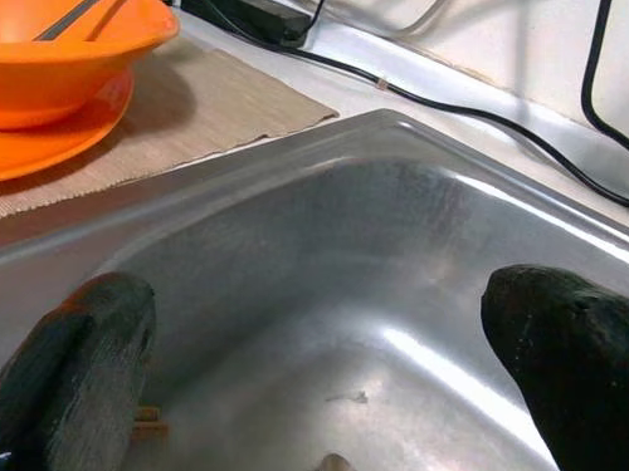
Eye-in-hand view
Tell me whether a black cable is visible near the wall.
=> Yes, a black cable runs along the counter near the wall.
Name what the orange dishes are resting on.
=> A tan woven mat.
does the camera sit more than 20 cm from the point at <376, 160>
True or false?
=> true
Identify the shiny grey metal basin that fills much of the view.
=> It is a stainless steel sink.
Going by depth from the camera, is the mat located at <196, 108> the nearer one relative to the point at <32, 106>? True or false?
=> false
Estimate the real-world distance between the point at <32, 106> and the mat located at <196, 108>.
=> ~14 cm
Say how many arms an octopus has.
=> An octopus has eight arms.
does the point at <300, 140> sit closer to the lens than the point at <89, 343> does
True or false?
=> false
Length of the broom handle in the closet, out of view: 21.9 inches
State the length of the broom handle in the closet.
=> 21.9 inches
